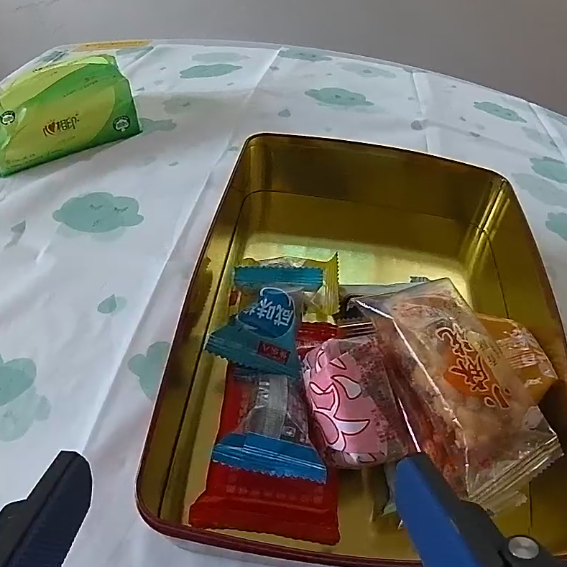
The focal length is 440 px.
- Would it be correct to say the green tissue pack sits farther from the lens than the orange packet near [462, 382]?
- yes
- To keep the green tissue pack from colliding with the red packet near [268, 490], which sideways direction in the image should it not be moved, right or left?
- right
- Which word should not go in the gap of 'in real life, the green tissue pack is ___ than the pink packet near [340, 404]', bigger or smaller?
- smaller
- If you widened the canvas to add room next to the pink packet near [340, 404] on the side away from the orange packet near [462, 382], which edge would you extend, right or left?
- left
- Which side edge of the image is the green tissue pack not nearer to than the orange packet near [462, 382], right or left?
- right
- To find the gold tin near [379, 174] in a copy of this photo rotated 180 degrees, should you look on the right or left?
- left
